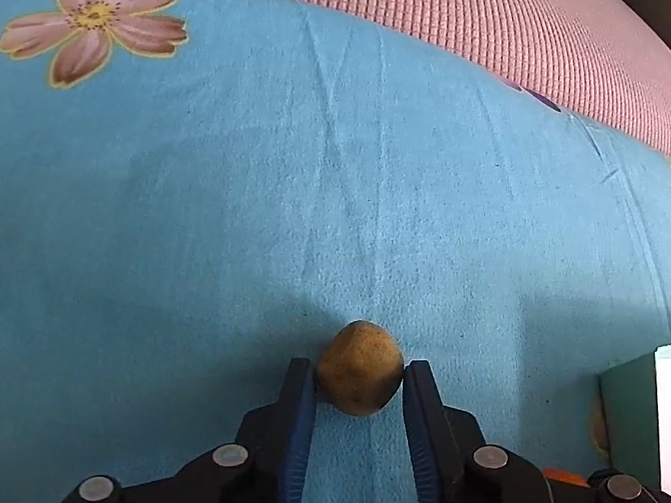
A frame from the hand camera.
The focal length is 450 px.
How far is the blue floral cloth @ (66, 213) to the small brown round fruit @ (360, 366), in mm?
101
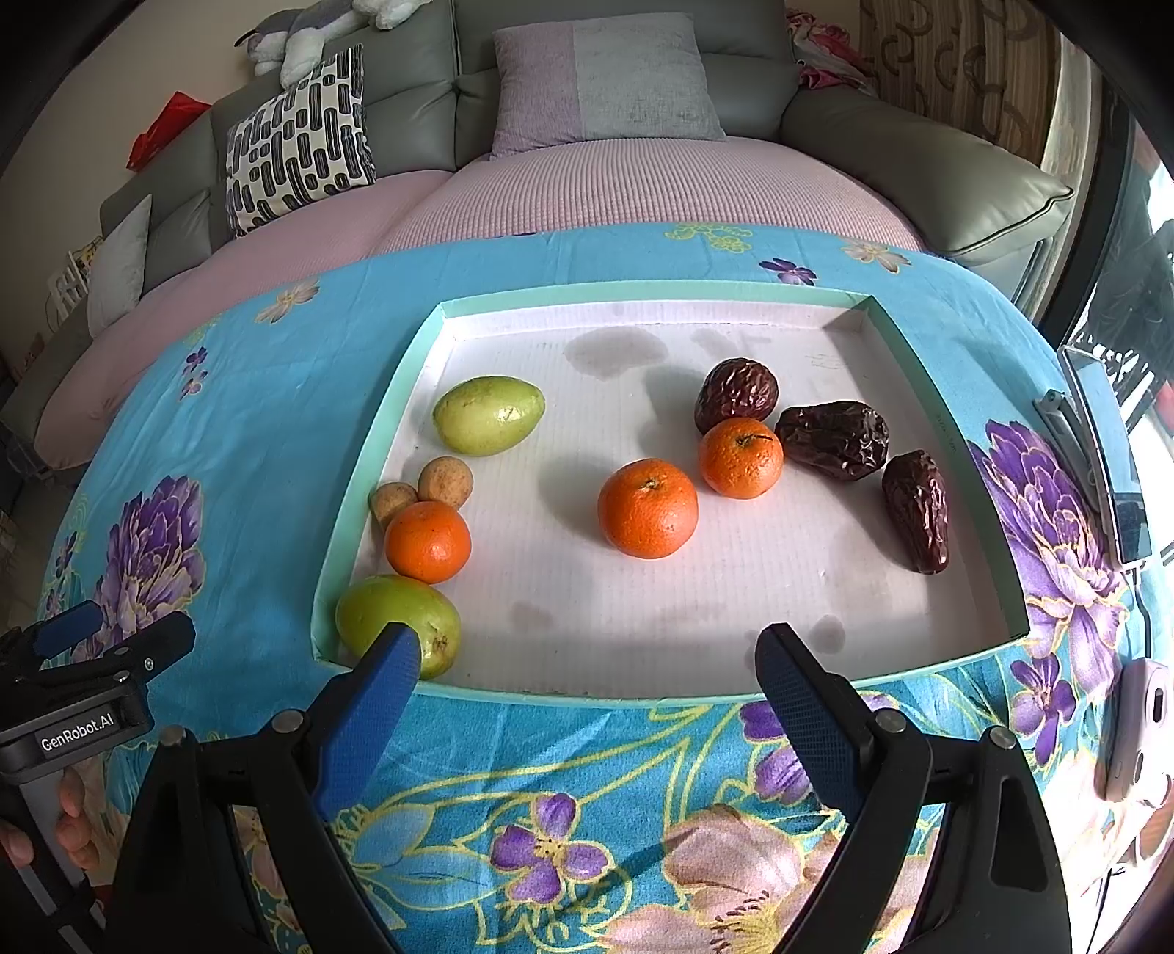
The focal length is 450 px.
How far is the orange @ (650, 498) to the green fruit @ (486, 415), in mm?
84
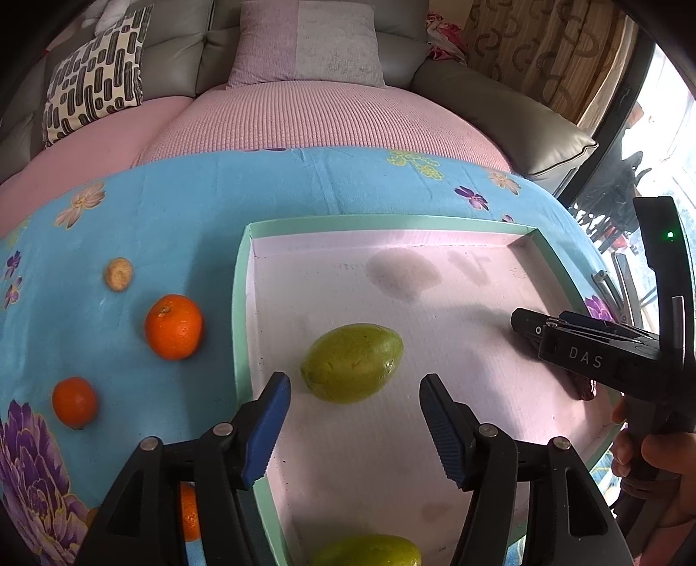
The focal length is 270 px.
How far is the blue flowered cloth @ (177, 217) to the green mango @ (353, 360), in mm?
201
